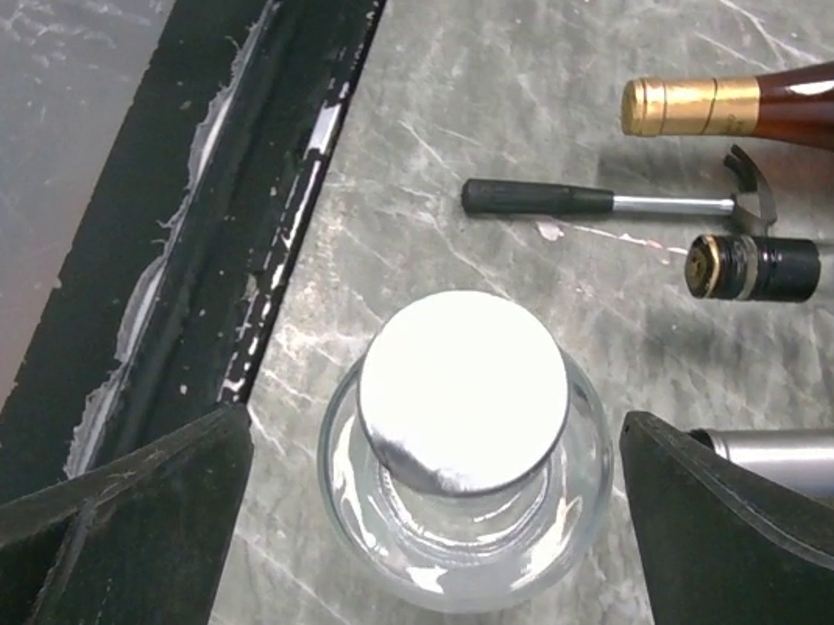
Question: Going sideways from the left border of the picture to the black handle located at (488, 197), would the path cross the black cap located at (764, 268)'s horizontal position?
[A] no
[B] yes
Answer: [A]

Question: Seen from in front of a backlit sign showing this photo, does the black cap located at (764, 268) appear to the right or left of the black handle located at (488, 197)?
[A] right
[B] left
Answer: [A]

